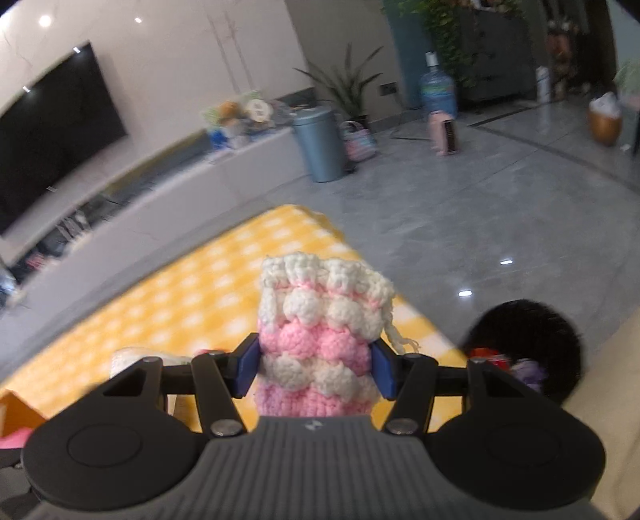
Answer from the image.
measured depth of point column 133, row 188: 158.9 cm.
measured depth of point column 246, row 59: 147.7 cm.
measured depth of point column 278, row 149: 161.5 cm.
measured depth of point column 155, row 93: 135.4 cm.
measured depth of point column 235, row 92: 156.6 cm.
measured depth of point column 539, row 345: 44.5 cm.
